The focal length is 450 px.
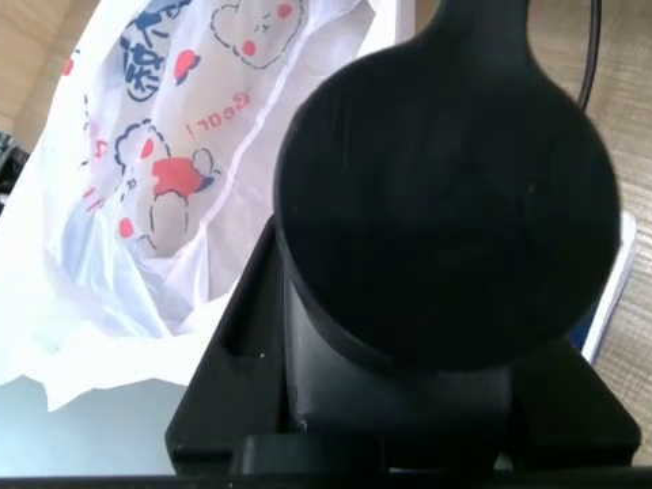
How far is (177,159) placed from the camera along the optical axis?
0.398 metres

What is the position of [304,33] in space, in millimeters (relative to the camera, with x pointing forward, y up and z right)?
(376, 179, -18)

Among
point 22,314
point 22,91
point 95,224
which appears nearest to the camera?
point 22,314

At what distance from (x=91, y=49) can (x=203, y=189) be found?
14.4 centimetres

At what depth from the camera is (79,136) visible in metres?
0.280

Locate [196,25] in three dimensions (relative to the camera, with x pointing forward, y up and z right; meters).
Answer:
(0.358, 0.177, -0.104)

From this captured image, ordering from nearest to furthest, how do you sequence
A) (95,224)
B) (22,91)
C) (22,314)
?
(22,314) < (95,224) < (22,91)

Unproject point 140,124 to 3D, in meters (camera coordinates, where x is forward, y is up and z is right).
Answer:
(0.341, 0.092, -0.142)

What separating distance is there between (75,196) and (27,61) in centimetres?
46.3

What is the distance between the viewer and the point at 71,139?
274 mm

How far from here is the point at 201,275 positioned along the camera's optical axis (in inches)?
14.57

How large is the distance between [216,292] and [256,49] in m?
0.214

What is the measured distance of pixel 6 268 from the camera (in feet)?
0.724

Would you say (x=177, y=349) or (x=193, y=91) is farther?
(x=193, y=91)

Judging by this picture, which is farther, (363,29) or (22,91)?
(22,91)

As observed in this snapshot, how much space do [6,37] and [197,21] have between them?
39.9cm

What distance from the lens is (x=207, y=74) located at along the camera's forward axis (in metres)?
0.390

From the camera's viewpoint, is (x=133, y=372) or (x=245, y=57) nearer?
(x=133, y=372)

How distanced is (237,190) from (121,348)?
0.173m

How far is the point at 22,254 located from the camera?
223mm

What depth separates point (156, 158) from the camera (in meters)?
0.391

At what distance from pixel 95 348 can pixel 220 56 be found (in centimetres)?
27.0

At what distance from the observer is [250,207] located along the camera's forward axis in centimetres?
36.2
